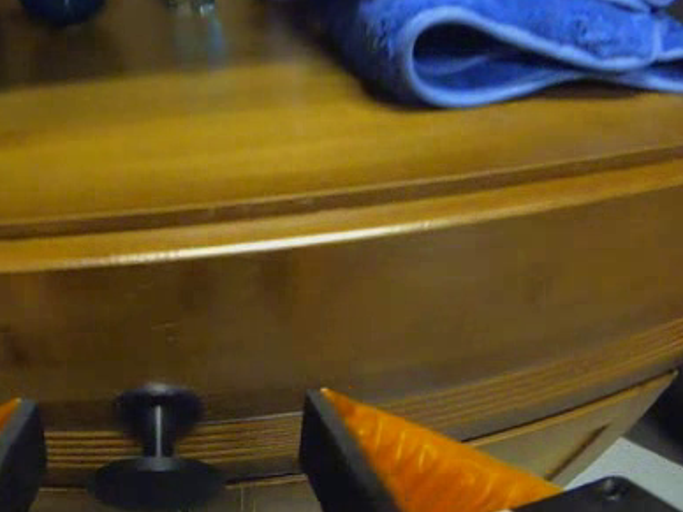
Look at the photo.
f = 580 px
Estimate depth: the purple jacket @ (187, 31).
This image doesn't seem to have a purple jacket in it.
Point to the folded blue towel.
(504, 0)
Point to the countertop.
(152, 159)
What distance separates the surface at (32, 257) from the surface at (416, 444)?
4.0 inches.
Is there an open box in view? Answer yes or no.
No.
